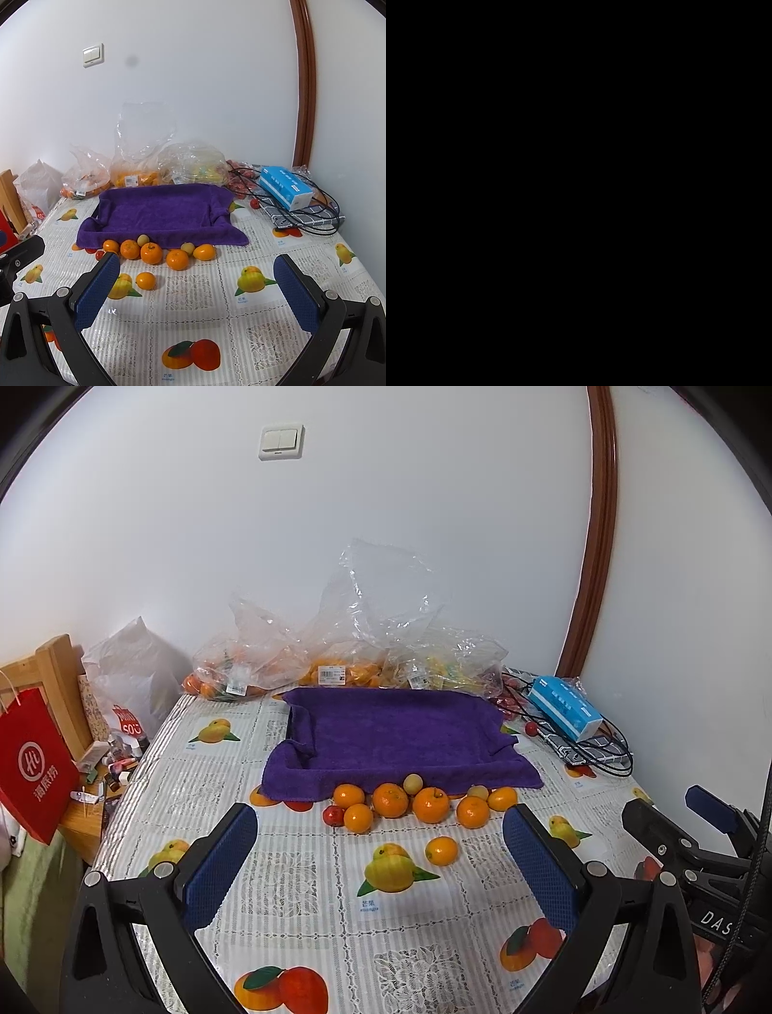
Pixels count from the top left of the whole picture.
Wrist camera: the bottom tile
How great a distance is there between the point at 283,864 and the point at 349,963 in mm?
123

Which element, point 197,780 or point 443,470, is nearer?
point 197,780

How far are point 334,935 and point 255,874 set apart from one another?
101mm

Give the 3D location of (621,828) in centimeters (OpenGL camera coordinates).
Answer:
(37.4, -16.7, -32.5)

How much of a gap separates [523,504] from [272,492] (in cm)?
56.0

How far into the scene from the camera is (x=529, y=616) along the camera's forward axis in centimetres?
66.9

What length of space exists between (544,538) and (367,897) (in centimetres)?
80.7

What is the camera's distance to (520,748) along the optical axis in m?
0.48

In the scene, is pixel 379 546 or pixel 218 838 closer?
pixel 218 838

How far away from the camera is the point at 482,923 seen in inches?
9.11

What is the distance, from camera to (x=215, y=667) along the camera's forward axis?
1.519 feet

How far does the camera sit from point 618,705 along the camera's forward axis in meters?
0.56

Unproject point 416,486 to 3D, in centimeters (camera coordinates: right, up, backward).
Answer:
(7.4, 48.9, -47.0)

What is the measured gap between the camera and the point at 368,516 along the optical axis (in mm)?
500

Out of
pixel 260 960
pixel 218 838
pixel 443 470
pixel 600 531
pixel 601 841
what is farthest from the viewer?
pixel 600 531

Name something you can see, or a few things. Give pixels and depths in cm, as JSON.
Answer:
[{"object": "purple-towel-lined tray", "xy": [401, 734], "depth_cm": 47.3}, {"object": "fruit-printed table", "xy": [309, 875], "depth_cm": 26.4}]

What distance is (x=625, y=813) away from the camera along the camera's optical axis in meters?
0.12

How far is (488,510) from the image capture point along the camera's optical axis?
0.51 metres
